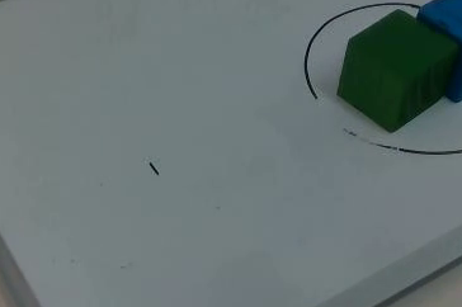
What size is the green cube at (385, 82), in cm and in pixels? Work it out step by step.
Actual size ≈ 6.6 cm
Endpoints: (364, 113), (425, 25)
Apparent size = √((425 − 364)² + (113 − 25)²) = 107 px
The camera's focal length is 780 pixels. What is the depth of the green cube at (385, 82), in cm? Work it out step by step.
Depth = focal length × actual size ÷ apparent size = 780 × 6.6 ÷ 107 = 48.1 cm
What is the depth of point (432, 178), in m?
0.490
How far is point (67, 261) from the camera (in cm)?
46.3
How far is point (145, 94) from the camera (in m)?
0.551
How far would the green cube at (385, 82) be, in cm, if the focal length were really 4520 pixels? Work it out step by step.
Depth = focal length × actual size ÷ apparent size = 4520 × 6.6 ÷ 107 = 278.8 cm
